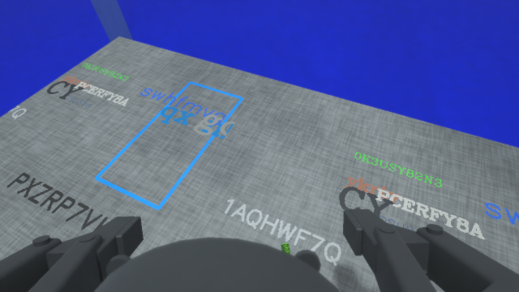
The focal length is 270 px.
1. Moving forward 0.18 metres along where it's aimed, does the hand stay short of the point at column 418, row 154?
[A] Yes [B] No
B
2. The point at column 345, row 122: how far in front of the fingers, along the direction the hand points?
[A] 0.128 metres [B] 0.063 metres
A
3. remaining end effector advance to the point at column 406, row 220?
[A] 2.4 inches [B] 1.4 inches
A
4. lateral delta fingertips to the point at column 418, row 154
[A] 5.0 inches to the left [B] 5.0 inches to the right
B
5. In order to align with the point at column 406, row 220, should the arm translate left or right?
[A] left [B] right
B
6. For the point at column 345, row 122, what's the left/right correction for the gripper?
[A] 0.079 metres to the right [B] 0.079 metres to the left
A
